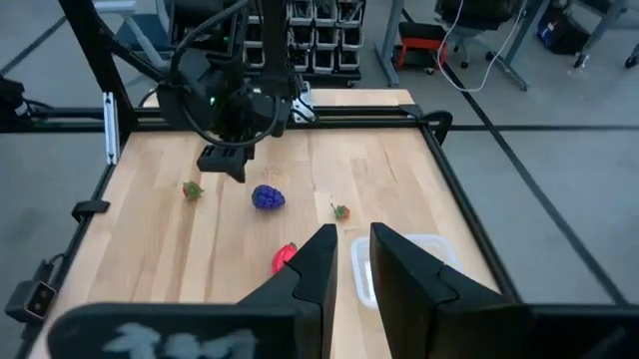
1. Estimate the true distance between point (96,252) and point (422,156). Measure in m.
Approx. 0.70 metres
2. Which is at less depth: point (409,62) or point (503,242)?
Point (503,242)
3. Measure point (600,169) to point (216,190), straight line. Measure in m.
Approx. 2.60 metres
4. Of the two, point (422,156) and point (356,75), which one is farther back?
Point (356,75)
